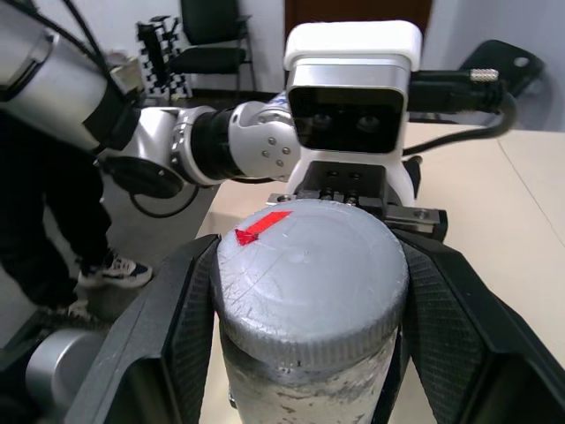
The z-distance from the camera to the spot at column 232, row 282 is 80 millimetres.
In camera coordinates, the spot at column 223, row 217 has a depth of 426 millimetres.
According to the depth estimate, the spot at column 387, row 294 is 76 millimetres from the camera.
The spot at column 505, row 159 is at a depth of 492 millimetres.
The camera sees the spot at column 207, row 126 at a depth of 275 millimetres.
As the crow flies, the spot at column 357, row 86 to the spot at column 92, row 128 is 210 millimetres.
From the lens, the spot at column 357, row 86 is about 114 millimetres away.
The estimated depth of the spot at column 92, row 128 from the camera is 249 millimetres.
